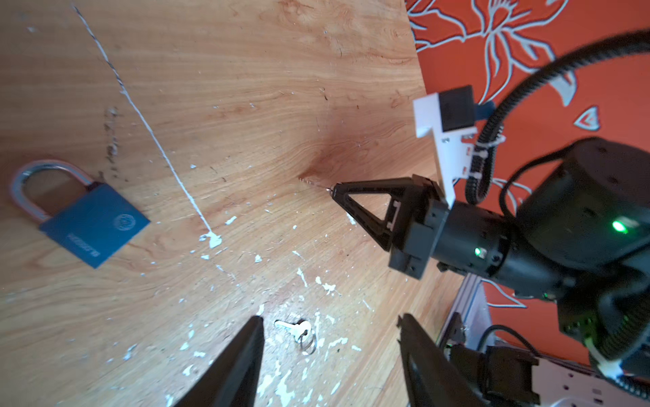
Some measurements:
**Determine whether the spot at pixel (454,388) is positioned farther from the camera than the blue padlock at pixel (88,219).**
No.

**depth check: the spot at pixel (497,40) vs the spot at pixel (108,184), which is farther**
spot at pixel (497,40)

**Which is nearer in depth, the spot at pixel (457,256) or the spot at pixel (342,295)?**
spot at pixel (457,256)

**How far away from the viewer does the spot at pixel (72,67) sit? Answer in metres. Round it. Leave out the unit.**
0.15

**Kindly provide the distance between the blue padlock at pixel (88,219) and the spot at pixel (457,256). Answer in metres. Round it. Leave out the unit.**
0.26

